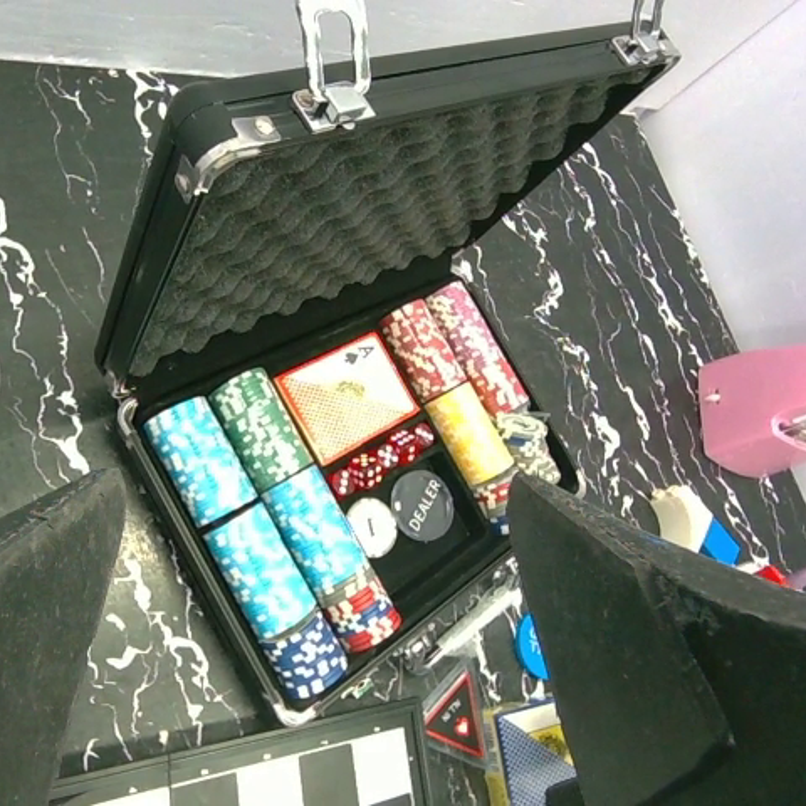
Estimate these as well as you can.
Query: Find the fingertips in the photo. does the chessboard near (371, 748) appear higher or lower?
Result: The chessboard near (371, 748) is lower in the photo.
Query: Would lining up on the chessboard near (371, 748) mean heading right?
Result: yes
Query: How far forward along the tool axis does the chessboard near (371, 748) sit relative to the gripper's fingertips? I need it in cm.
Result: Depth-wise, along the approach, the chessboard near (371, 748) lies in front of the fingers by 1.2 centimeters.
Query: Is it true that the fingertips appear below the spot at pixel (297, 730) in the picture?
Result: No.
